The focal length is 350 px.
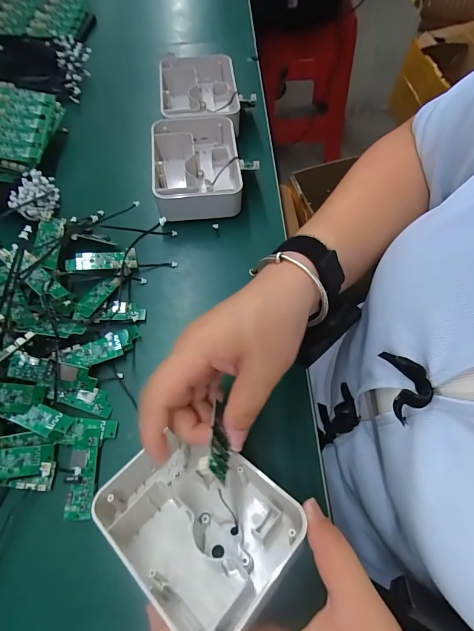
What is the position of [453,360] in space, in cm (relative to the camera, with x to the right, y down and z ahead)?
(12.5, 2.6, 20.2)

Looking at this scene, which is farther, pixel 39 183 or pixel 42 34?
pixel 42 34

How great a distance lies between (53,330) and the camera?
12.65 inches

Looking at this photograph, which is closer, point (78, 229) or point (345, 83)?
point (78, 229)

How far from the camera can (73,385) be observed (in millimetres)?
317

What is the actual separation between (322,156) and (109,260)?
4.218 ft

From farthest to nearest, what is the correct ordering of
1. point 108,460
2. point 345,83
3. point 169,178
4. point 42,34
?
point 345,83
point 42,34
point 169,178
point 108,460

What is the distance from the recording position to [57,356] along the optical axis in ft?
1.064

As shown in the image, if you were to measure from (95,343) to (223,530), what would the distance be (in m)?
0.198

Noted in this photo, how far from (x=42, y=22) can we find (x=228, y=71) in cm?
32.1

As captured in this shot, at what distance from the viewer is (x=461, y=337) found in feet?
0.662

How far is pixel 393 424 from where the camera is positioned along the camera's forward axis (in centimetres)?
23.7

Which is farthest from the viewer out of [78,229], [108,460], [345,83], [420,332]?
[345,83]

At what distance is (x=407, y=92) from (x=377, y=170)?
4.527 ft

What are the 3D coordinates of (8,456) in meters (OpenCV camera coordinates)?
(-0.187, 0.116, 0.287)

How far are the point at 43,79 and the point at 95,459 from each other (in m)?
0.512

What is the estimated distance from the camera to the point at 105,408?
0.321 meters

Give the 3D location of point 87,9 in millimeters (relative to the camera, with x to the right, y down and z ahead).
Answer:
(-251, -517, 591)

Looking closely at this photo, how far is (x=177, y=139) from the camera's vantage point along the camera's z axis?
420mm

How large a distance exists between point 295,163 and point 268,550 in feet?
4.594

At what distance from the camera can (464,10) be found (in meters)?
1.608

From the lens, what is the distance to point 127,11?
0.652m

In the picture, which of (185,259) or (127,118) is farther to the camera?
(127,118)
